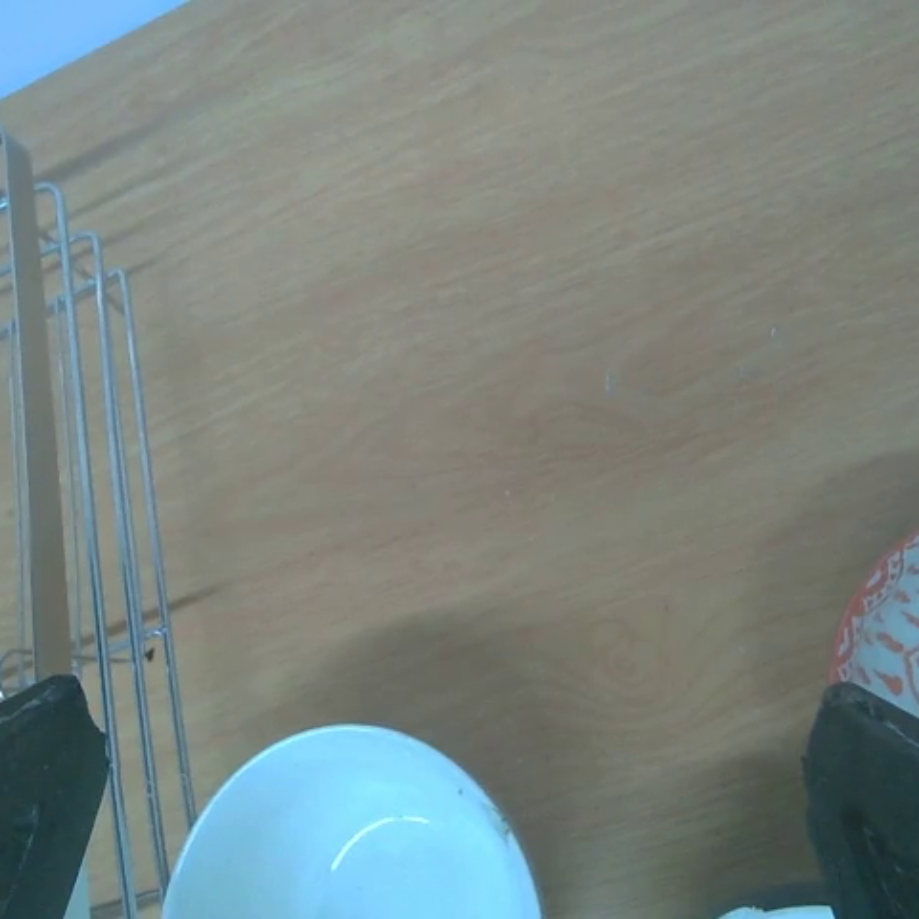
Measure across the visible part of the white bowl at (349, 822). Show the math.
Physical size ≈ 9.4 cm
Opposite edges: (198, 822), (506, 822)
Apparent size = 506 - 198 = 308 px
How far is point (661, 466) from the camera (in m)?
0.291
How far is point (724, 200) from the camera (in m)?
0.322
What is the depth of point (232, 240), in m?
0.400
